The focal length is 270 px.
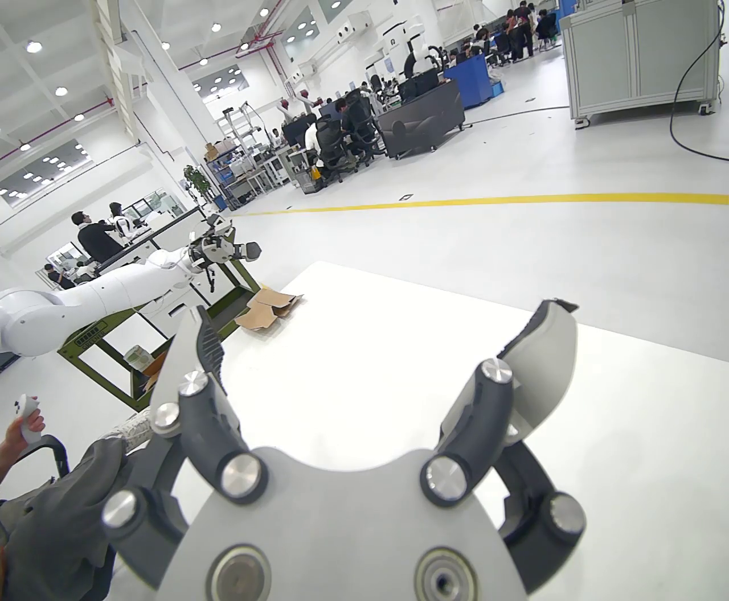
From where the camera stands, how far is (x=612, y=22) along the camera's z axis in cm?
122.6

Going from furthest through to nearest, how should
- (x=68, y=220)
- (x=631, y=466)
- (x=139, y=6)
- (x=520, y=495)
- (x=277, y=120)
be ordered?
(x=277, y=120)
(x=68, y=220)
(x=139, y=6)
(x=631, y=466)
(x=520, y=495)

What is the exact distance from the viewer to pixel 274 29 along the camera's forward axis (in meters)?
4.608

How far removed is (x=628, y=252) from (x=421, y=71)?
2337mm

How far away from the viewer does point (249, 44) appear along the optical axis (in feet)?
14.857

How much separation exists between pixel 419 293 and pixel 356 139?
3.103 m

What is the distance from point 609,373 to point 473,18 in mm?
5280

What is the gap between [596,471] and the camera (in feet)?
0.769

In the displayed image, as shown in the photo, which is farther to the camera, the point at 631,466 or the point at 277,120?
the point at 277,120

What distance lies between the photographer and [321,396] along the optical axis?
0.454m

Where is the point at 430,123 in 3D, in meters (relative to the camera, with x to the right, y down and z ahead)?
(0.643, -1.521, 2.541)

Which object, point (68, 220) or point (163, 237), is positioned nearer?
point (163, 237)

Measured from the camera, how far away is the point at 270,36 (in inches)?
183.95

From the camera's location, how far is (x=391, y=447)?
0.343 metres

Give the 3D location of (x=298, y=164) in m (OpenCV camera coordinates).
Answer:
(-0.748, -1.393, 3.144)

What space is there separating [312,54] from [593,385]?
21.279 feet

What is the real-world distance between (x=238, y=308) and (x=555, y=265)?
4.751ft

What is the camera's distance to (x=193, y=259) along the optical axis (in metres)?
0.682

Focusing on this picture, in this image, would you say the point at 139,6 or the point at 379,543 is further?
the point at 139,6

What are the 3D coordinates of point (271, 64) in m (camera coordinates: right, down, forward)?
(-1.713, -4.149, 4.952)

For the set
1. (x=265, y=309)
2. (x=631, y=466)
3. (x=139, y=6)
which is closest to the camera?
(x=631, y=466)

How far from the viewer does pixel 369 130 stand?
122.43 inches

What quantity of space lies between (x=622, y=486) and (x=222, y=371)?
681mm
